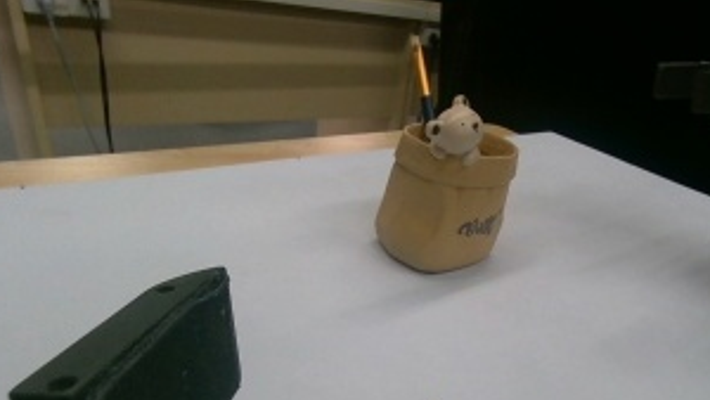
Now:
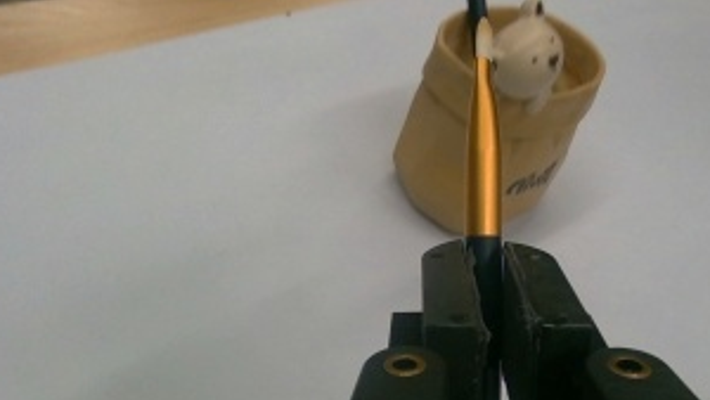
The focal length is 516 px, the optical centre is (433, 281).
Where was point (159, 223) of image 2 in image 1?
[197, 259]
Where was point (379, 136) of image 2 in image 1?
[364, 220]
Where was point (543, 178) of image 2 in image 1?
[486, 227]
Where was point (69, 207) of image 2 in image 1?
[130, 247]
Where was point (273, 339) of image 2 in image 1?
[281, 323]
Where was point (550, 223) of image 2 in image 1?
[497, 271]
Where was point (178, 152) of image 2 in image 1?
[213, 223]
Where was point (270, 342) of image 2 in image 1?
[279, 324]
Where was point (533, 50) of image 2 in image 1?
[462, 120]
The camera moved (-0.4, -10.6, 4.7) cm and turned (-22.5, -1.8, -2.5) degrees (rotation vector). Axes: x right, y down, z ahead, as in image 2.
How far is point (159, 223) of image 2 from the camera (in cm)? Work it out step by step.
In image 1: (197, 259)
Lens distortion: small
With the camera's turn undone = (197, 259) rotated by (22.5, 1.8, 2.5) degrees = (199, 32)
Disparity in y = 32 - 223 = -191 px
Pixels from centre = 32 - 281 = -249 px
Depth = (focal length × move down - pixels from centre × move ahead) / disparity = (516 × (-10.6) - (-249) × 4.7) / (-191) = (-5469.6 - (-1170.3)) / (-191) = -4299.3 / (-191) = 22.5 cm
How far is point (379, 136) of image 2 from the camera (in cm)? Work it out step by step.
In image 1: (364, 220)
Lens distortion: small
With the camera's turn undone = (364, 220) rotated by (22.5, 1.8, 2.5) degrees = (380, -10)
Disparity in y = -10 - 136 = -146 px
Pixels from centre = -10 - 281 = -291 px
Depth = (focal length × move down - pixels from centre × move ahead) / disparity = (516 × (-10.6) - (-291) × 4.7) / (-146) = (-5469.6 - (-1367.7)) / (-146) = -4101.9 / (-146) = 28.1 cm
